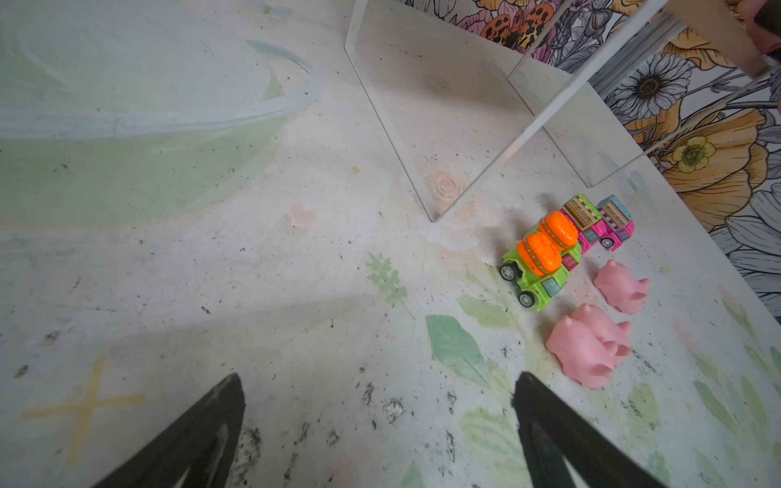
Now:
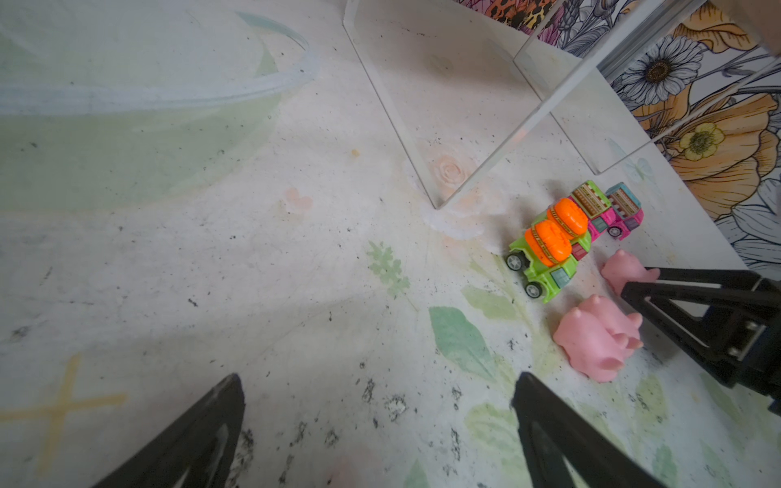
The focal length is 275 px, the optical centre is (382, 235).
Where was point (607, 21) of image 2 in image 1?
[598, 40]
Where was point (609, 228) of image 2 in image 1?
[601, 239]
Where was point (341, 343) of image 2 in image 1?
[342, 348]
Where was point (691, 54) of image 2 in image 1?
[680, 71]
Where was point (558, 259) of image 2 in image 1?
[549, 269]
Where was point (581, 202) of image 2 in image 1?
[572, 215]
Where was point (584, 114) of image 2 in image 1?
[577, 129]
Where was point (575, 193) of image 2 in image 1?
[566, 206]
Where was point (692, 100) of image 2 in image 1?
[683, 115]
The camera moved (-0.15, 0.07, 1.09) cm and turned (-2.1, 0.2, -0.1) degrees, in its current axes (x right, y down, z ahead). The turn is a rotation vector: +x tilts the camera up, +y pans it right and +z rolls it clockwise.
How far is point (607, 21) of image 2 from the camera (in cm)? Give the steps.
Same point in image 1: (598, 40)
Lens distortion: small, but non-square pixels can throw off triangulation
Depth ~ 55.8 cm
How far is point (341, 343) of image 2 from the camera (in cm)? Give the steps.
Same point in image 1: (342, 348)
Lens distortion: small
Corrected for the turn = (342, 348) rotated by (2.1, -0.2, 0.1) degrees = (341, 336)
Parallax in y = 336 - 343 = -7 px, too small to triangulate
Depth ~ 13.7 cm
